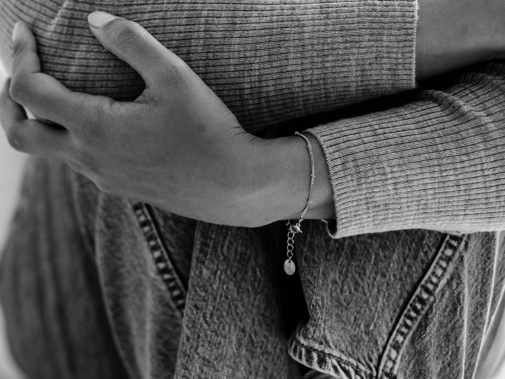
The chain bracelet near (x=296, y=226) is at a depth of 657 mm.
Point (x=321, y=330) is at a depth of 659 mm.
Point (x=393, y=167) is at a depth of 621 mm.
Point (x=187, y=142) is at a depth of 630 mm.
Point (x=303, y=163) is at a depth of 631 mm.
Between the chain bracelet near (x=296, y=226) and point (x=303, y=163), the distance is 43 mm.
